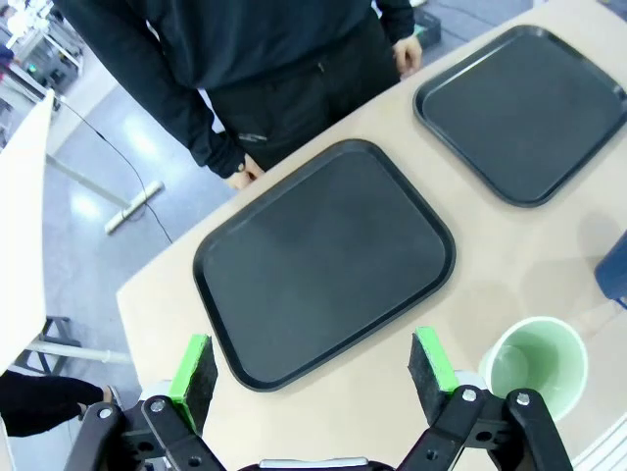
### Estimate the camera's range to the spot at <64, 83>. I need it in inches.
roughly 111.6 in

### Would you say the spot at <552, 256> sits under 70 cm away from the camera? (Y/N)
Y

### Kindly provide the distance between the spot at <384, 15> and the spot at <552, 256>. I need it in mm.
roughly 530 mm

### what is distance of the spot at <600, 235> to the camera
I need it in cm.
roughly 36.3 cm

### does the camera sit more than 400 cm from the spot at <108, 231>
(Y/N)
N

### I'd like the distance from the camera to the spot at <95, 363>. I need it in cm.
roughly 171.6 cm

